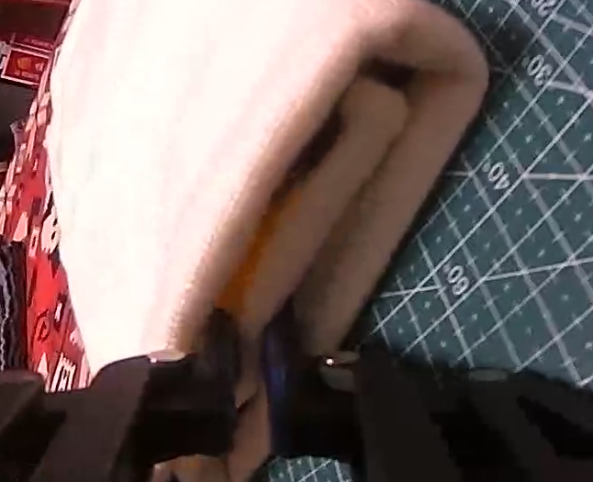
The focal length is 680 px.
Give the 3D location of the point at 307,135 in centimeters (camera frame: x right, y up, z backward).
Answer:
(0.2, 1.8, -11.8)

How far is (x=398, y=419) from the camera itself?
3.30 inches

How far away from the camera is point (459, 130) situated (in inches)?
4.97

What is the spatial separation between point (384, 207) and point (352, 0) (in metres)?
0.042

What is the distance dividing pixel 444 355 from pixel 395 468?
5.8 cm

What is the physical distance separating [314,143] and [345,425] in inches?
2.05

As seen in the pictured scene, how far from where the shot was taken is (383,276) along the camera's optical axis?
146mm

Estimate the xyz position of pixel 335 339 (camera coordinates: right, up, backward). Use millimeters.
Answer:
(9, -21, -148)

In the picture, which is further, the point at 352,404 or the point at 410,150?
the point at 410,150

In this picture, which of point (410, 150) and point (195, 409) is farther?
point (410, 150)

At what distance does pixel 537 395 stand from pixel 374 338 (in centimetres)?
5.8

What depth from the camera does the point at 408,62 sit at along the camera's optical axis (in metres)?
0.118

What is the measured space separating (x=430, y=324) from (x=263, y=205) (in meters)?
0.040

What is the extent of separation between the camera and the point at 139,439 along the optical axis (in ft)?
0.278

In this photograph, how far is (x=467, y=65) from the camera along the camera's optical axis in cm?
11.8

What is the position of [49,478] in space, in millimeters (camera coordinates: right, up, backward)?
(-26, -26, -66)

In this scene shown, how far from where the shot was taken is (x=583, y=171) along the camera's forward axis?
0.105 m

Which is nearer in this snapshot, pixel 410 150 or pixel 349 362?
pixel 349 362

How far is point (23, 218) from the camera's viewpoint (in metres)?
0.547

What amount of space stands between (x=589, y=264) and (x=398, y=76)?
0.160ft

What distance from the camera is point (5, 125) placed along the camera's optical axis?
2426 mm
